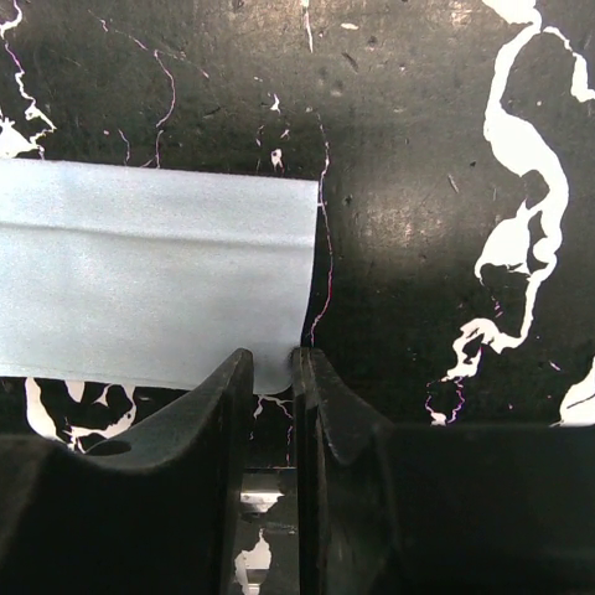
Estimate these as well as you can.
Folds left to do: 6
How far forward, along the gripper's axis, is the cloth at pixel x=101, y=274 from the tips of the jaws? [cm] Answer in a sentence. Measured along the approach axis, the fingertips are short of the cloth at pixel x=101, y=274 by 1.5 cm.
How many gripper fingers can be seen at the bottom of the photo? There are two gripper fingers.
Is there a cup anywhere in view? No, there is no cup in view.
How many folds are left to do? 6 folds
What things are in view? A pale cloth, a black-and-white marble-patterned surface and a black gripper.
